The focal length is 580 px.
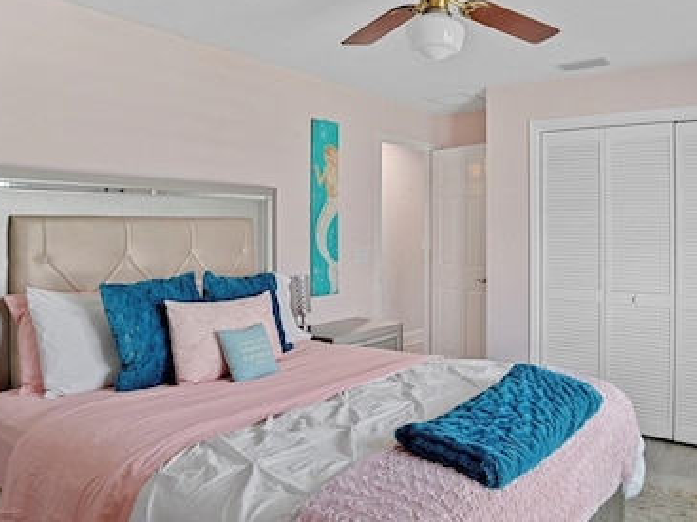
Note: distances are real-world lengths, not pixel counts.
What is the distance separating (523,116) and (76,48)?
9.28 feet

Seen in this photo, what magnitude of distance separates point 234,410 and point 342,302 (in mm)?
2344

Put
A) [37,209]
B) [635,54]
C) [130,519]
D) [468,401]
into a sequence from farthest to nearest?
[635,54], [37,209], [468,401], [130,519]

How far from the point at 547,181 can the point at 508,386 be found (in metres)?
2.45

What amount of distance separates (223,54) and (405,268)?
283 centimetres

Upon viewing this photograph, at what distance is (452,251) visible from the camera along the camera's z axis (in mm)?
5178

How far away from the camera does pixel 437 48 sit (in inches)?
80.3

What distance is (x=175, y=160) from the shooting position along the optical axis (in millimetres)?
3340

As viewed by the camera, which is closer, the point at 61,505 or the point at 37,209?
the point at 61,505

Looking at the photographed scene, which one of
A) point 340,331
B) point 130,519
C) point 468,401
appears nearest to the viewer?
point 130,519

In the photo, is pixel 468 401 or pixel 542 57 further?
pixel 542 57

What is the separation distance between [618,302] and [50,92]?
349 centimetres

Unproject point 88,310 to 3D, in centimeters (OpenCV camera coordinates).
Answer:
(-108, 21, 266)

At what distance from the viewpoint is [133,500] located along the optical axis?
1661 millimetres

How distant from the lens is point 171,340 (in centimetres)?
261

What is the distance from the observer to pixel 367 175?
463cm

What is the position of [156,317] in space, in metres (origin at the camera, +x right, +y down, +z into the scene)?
(-0.80, 0.24, 2.65)

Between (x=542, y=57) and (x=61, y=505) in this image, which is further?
(x=542, y=57)

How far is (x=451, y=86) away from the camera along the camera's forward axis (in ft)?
14.1

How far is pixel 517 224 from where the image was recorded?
422cm

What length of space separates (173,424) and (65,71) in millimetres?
1851

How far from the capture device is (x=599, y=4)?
8.60 feet

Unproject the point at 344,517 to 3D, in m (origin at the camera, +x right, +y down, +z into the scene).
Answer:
(0.00, 0.56, 1.31)
